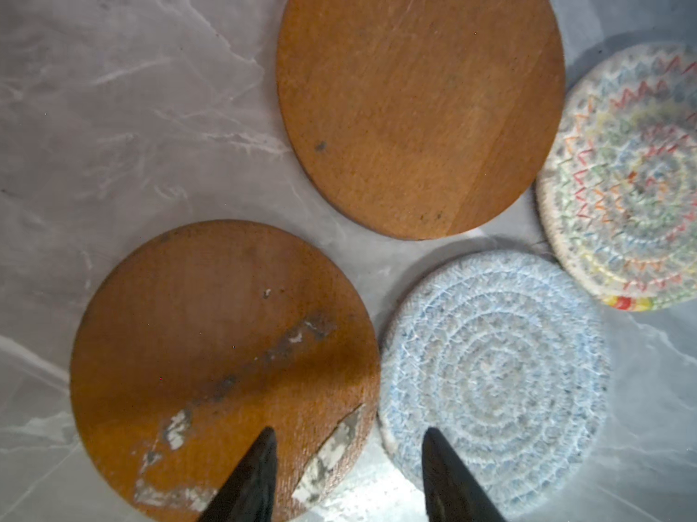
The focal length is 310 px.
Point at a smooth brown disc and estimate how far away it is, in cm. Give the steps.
Location: (225, 343)
Edge pixels: (70, 384), (378, 363)
Size in the image = √((378 − 70)² + (384 − 363)²) = 309 px
Physical size ≈ 10.8 cm
Depth = focal length × physical size / size in the image = 310 × 10.8 / 309 = 10.8 cm
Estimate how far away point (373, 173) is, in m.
0.114
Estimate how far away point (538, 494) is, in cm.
13.7
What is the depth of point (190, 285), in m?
0.109
